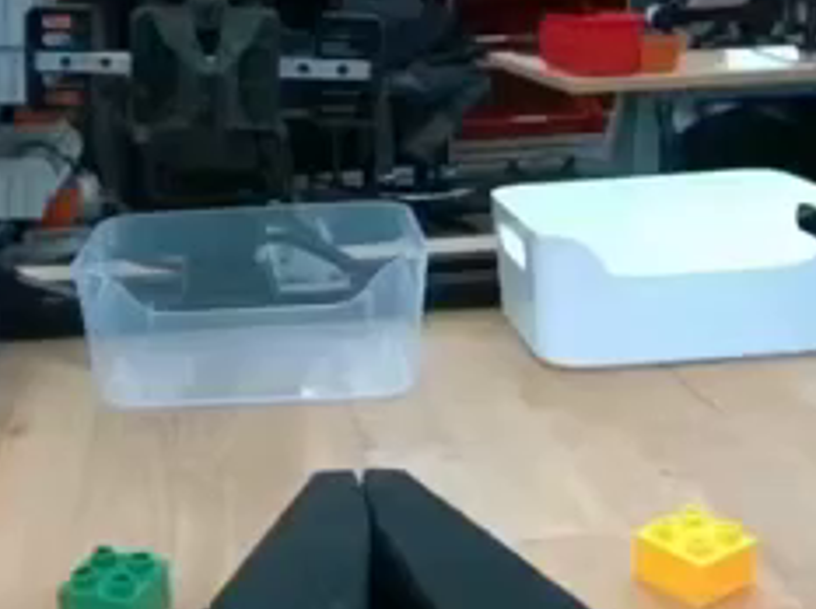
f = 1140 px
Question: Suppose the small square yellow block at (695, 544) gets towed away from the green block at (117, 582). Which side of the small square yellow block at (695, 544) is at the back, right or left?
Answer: Left

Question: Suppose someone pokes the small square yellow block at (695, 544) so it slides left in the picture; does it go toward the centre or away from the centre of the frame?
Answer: Toward the centre

